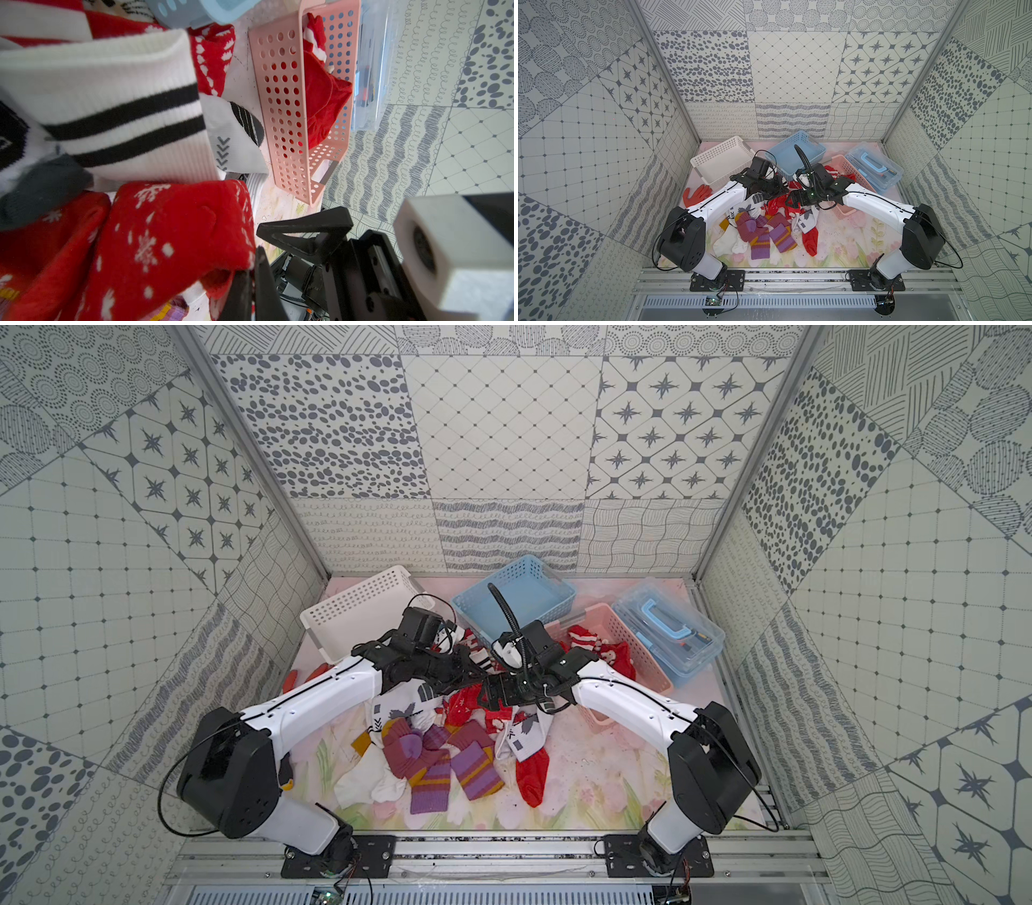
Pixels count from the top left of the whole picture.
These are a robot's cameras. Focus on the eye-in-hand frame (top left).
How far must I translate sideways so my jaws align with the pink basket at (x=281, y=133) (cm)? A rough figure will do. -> That's 4 cm right.
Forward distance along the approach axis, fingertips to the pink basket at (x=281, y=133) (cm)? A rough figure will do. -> Something like 21 cm.
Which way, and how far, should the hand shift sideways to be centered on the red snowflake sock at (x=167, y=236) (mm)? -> Around 44 mm left.
